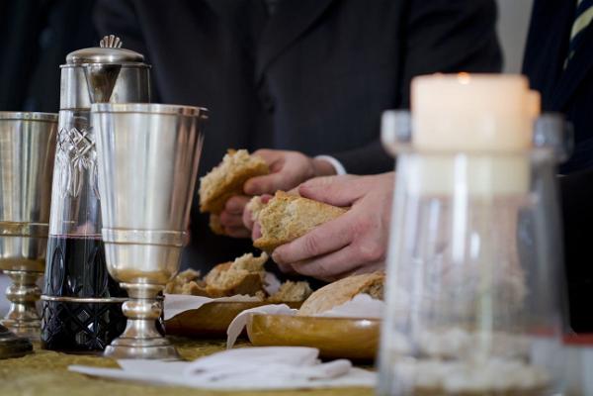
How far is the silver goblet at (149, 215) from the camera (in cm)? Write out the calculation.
Edges: (149, 104), (149, 359)
Physical size ≈ 19.2 cm
Apparent size = 359 − 104 = 255 px
Focal length ≈ 1510 px
Depth = focal length × physical size / apparent size = 1510 × 19.2 / 255 = 113.7 cm
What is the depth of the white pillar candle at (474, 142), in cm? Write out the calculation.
Edges: (410, 114), (538, 114)
Physical size ≈ 7.7 cm
Apparent size = 538 − 410 = 128 px
Depth = focal length × physical size / apparent size = 1510 × 7.7 / 128 = 90.8 cm
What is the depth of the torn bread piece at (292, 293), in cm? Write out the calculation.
Edges: (271, 294), (309, 295)
Physical size ≈ 3.7 cm
Apparent size = √((309 − 271)² + (295 − 294)²) = 38 px
Depth = focal length × physical size / apparent size = 1510 × 3.7 / 38 = 147.0 cm
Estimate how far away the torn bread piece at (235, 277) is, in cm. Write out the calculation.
Edges: (203, 278), (264, 274)
Physical size ≈ 6.0 cm
Apparent size = √((264 − 203)² + (278 − 274)²) = 61 px
Depth = focal length × physical size / apparent size = 1510 × 6.0 / 61 = 148.5 cm
